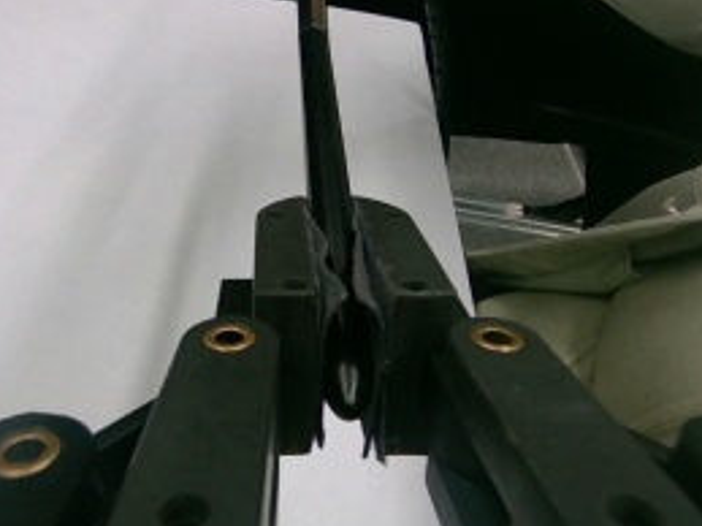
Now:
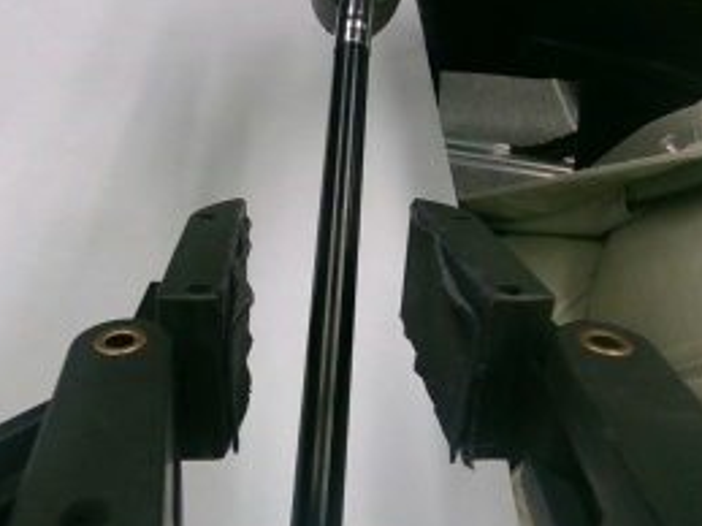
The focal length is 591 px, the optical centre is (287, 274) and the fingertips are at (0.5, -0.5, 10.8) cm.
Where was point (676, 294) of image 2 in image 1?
[677, 351]
